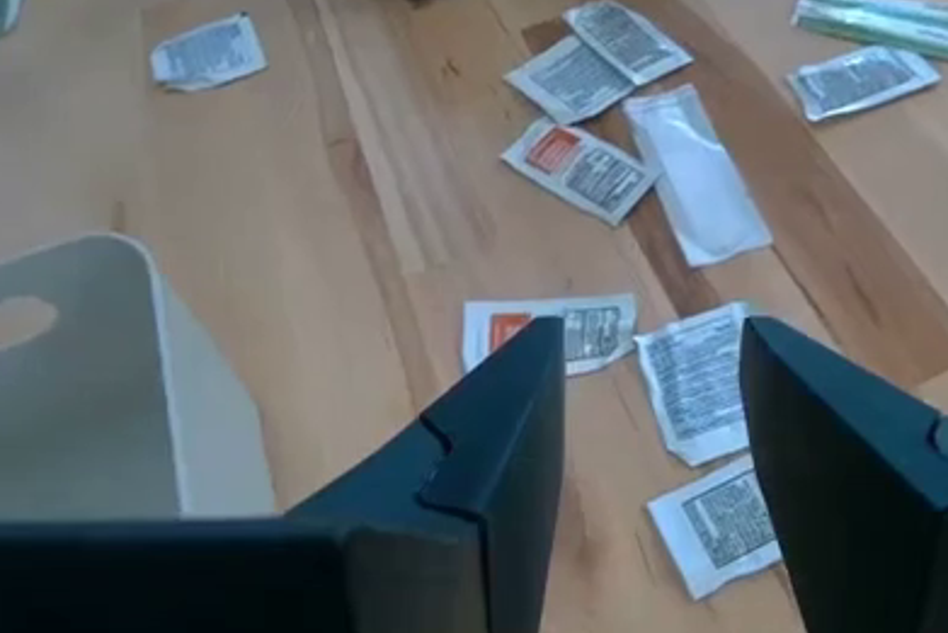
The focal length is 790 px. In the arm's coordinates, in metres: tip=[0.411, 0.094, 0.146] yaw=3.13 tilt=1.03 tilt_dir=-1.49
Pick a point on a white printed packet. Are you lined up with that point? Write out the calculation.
White printed packet: pixel (689, 352)
Spot straight below the gripper: (704, 592)
Offset right in the picture: about 0.002 m
Offset up in the picture: about 0.078 m
Picture right, in the arm's axes = (cos(yaw), sin(yaw)) = (cos(3.13), sin(3.13)) = (-1.000, 0.012)
Picture up, in the arm's axes = (-sin(yaw), cos(yaw)) = (-0.012, -1.000)
Move = offset right * picture right + offset up * picture up = 0.002 * (-1.000, 0.012) + 0.078 * (-0.012, -1.000) = (-0.003, -0.078) m
Goal = tip + move = (0.411, 0.094) + (-0.003, -0.078) = (0.408, 0.016) m
Length of the move = sqrt((-0.003)^2 + (-0.078)^2) = 0.078 m
Lined up (within 0.02 m)? 0.078 >= 0.02, so no
